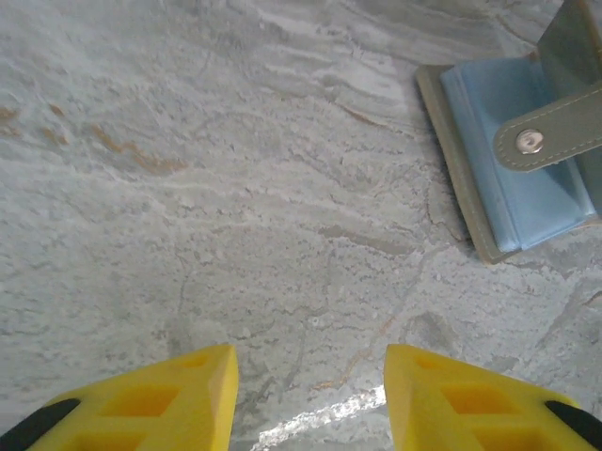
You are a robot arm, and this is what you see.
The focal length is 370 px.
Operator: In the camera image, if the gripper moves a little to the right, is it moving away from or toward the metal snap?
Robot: Toward
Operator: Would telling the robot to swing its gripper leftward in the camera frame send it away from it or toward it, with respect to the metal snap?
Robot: Away from it
